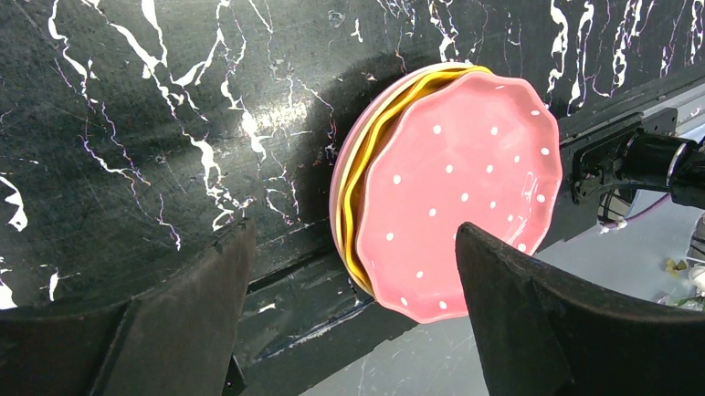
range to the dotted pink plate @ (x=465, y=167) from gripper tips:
17.5 cm.
